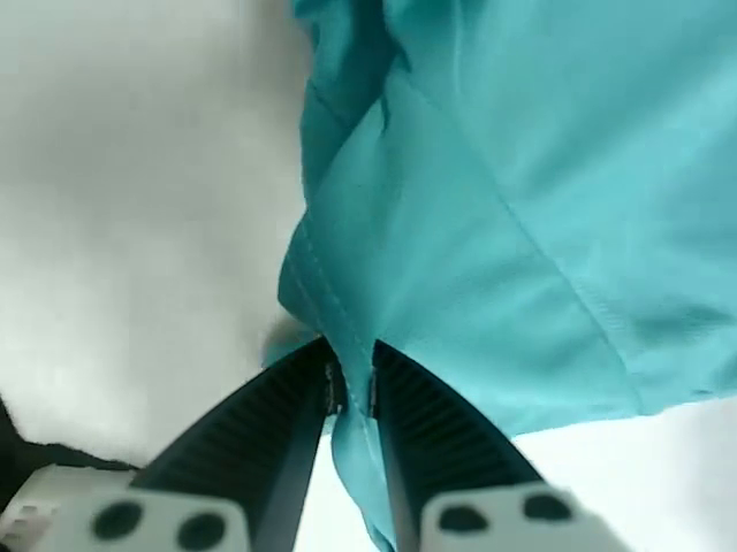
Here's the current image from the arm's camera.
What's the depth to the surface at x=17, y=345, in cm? 17.6 centimetres
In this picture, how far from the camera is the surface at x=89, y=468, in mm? 190 millimetres
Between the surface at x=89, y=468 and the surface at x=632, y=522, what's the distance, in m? 0.211 metres
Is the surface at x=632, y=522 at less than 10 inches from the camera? Yes
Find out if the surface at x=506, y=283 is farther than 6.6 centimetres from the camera Yes
